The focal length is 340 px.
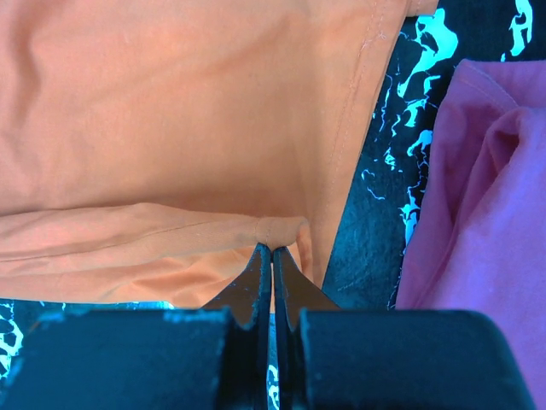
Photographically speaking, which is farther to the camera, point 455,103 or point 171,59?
point 171,59

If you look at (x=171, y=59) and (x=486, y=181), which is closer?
(x=486, y=181)

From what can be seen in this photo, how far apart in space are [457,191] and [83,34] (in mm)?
247

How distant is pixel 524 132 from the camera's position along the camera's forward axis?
0.13 metres

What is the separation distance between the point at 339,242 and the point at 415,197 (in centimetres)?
5.7

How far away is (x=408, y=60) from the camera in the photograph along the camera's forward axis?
20.6cm

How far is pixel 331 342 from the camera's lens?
3.2 cm

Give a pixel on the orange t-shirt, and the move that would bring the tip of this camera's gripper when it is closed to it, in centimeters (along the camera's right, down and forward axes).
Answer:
(187, 128), offset (-5.7, -7.2, 7.1)

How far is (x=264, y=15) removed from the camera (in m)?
0.20

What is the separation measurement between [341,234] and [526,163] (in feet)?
0.37

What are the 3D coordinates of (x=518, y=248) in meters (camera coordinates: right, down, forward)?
(0.113, 0.019, 0.154)

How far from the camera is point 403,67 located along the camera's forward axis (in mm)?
207

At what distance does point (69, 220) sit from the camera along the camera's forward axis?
8.52 inches

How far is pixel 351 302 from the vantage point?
0.23m

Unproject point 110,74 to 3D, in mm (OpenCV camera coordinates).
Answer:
(-107, -86, 213)

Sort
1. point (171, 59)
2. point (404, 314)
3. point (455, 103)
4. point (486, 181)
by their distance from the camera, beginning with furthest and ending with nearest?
point (171, 59) > point (455, 103) > point (486, 181) > point (404, 314)

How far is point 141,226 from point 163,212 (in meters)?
0.02

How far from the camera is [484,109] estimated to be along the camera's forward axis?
18.1 cm
